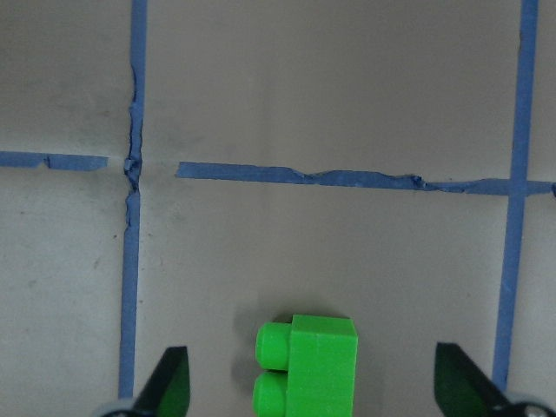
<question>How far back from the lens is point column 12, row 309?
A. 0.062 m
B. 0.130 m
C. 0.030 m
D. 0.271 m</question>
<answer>D</answer>
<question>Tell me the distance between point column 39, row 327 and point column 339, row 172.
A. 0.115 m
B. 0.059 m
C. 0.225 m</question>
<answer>C</answer>
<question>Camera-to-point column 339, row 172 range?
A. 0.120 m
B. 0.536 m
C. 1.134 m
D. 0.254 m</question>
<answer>D</answer>
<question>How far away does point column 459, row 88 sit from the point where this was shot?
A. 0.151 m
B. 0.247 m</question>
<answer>B</answer>
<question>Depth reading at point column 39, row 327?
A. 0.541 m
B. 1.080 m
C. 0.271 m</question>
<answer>C</answer>
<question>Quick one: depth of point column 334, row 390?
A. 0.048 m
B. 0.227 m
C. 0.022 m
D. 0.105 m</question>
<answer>B</answer>
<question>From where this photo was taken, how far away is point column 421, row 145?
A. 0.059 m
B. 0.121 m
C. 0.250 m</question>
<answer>C</answer>
